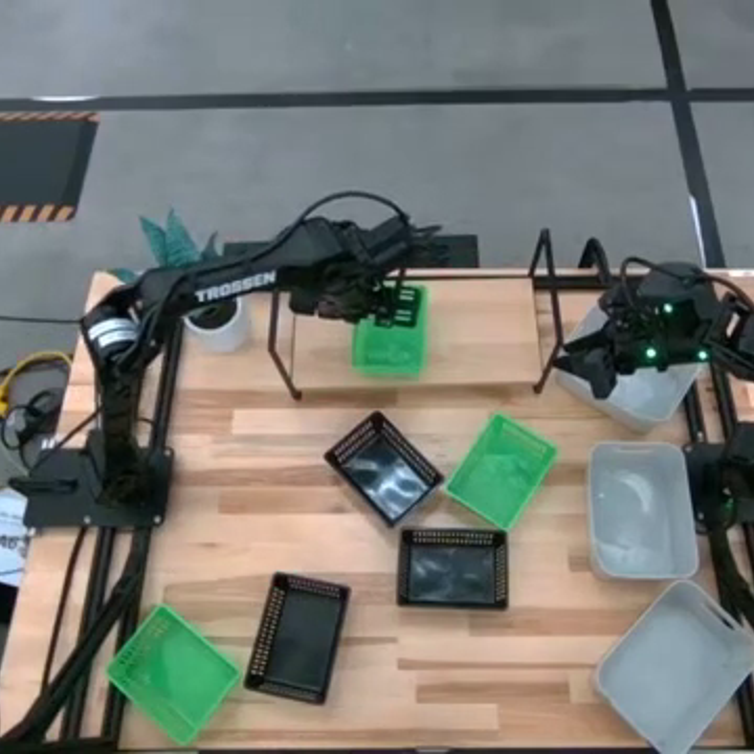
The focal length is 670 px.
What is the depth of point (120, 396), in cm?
79.2
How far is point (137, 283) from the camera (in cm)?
70.7
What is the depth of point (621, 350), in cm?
83.4
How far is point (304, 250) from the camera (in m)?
0.752
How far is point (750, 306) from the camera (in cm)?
76.0
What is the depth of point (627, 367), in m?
0.844
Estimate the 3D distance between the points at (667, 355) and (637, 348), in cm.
3.5
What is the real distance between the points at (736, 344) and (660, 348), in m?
0.093
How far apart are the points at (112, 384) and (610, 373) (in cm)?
57.2
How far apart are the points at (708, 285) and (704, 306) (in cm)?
2.8
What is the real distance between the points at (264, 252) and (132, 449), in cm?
35.2
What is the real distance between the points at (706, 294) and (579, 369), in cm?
19.4
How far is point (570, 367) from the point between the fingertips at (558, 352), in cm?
4.9
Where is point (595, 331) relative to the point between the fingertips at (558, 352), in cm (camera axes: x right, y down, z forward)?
4.8, -2.8, -1.2
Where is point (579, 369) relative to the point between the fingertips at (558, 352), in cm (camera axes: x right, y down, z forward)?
1.7, 2.4, -5.0
